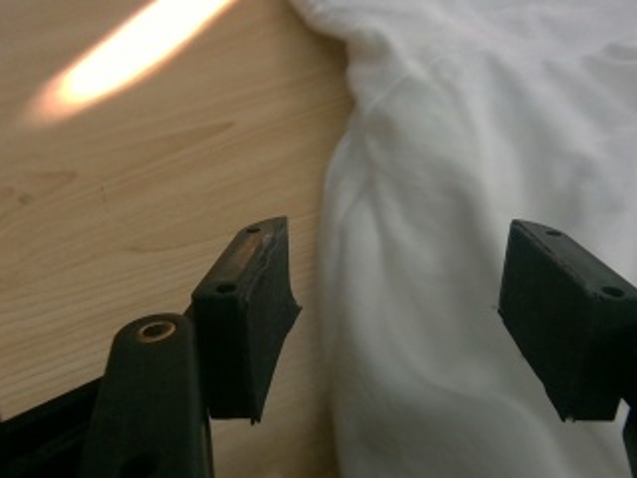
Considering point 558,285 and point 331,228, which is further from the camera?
point 331,228

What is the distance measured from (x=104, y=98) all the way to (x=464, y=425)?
22.7 cm

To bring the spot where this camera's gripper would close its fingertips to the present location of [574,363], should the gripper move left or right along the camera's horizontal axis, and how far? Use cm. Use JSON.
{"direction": "right", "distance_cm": 2.9}

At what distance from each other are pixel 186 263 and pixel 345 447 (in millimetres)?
91

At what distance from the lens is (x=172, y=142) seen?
0.690 ft

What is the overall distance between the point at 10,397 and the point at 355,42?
0.685 feet

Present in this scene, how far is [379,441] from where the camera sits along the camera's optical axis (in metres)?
0.124

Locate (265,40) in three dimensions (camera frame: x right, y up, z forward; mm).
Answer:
(-29, 112, 248)

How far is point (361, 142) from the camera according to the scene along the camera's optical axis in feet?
0.633

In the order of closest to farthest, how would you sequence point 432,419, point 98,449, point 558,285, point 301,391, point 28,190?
1. point 98,449
2. point 558,285
3. point 432,419
4. point 301,391
5. point 28,190

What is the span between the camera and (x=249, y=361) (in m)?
0.077

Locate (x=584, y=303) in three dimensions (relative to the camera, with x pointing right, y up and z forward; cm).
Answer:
(4.5, -1.1, 6.8)

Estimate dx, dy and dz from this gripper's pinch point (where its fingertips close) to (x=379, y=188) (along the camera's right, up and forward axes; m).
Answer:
(0.010, 0.016, 0.066)

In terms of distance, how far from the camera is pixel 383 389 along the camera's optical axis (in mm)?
116

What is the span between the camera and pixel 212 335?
75 mm

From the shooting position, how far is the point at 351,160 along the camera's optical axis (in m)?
0.189

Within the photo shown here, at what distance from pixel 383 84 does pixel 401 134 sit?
0.035 m

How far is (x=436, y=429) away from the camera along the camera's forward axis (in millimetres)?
112

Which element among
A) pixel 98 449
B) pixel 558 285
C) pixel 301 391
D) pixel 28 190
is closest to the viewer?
pixel 98 449

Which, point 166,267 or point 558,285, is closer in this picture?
point 558,285

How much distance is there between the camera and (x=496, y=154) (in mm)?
176

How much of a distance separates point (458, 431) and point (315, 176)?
0.119m

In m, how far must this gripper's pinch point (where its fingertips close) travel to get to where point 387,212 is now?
0.061

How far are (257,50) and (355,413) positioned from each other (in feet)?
0.652

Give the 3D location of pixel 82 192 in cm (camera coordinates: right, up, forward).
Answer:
(-10.3, 2.1, 19.9)

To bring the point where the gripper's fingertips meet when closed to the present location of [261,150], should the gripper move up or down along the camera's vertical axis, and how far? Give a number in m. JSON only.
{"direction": "up", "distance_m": 0.036}
